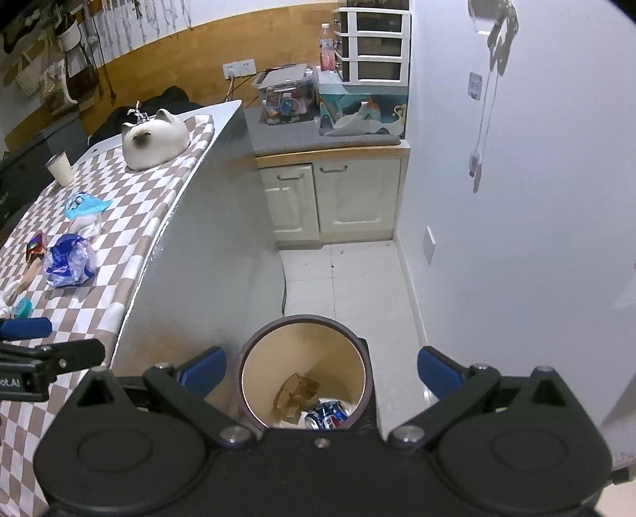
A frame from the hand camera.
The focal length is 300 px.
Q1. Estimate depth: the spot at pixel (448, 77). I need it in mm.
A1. 565 millimeters.

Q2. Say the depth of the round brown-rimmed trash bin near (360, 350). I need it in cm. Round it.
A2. 52 centimeters.

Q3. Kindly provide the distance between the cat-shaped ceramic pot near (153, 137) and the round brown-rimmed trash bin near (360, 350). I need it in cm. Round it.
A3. 62 centimeters.

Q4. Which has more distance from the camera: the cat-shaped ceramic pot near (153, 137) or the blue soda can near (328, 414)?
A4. The blue soda can.

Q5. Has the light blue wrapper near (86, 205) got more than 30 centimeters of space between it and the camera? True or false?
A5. True.

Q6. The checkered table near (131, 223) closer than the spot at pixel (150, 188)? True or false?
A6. True.

